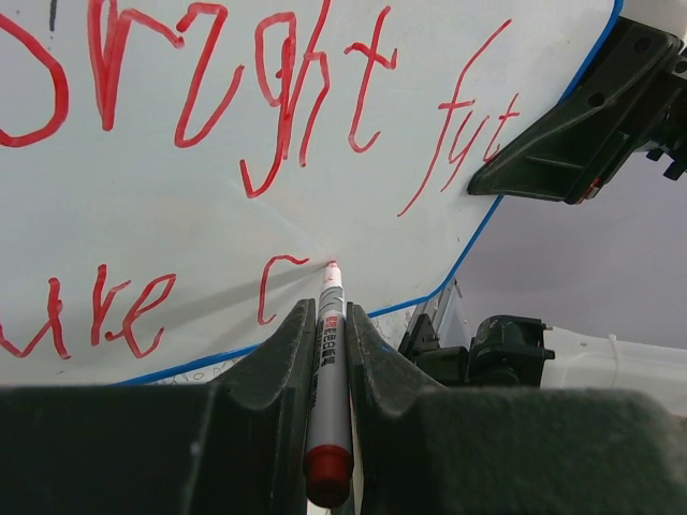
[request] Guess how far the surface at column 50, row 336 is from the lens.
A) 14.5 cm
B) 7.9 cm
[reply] A
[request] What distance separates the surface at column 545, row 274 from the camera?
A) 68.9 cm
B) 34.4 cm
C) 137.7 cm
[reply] A
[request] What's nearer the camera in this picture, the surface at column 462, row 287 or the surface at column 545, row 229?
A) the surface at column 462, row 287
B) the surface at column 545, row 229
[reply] B
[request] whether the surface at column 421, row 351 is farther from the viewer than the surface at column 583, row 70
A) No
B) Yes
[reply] B
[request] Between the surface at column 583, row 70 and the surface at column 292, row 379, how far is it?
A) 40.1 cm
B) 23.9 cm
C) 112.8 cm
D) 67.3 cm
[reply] B
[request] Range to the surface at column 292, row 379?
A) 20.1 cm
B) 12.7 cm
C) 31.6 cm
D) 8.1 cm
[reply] D
